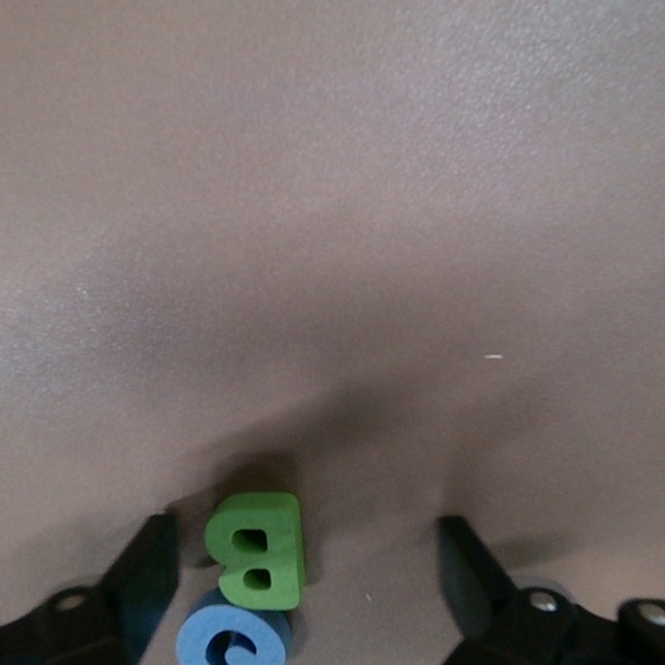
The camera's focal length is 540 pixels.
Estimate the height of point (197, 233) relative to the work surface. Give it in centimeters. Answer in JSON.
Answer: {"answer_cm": 0.0}
